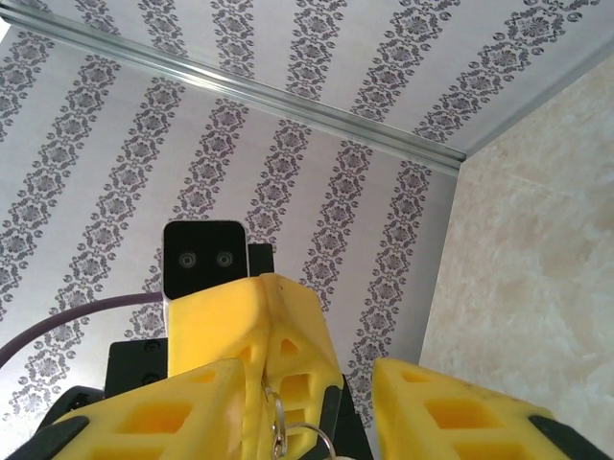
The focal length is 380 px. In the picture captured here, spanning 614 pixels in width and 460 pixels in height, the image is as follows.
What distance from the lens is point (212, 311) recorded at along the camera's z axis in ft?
0.347

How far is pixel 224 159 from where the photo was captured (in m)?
0.754

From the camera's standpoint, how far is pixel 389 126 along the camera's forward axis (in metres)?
0.774

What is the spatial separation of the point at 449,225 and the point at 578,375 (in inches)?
15.80

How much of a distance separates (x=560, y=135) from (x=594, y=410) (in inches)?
12.60

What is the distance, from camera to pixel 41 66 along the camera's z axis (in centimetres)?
75.1

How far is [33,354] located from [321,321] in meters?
0.740

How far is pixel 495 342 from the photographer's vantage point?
46.6 centimetres

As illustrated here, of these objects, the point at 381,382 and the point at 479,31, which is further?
the point at 479,31

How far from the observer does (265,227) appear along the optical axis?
73.7cm

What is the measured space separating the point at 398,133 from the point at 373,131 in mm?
52

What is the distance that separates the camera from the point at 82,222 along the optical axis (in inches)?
27.68

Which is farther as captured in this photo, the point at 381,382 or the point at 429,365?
the point at 429,365

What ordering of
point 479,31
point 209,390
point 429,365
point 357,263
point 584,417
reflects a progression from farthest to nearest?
1. point 357,263
2. point 429,365
3. point 479,31
4. point 584,417
5. point 209,390

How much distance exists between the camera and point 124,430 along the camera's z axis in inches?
2.53

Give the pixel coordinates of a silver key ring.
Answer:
(289, 434)

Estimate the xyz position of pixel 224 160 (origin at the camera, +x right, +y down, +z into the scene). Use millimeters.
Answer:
(-164, -147, 754)

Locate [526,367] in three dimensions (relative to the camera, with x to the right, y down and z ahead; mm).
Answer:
(236, 144, 402)
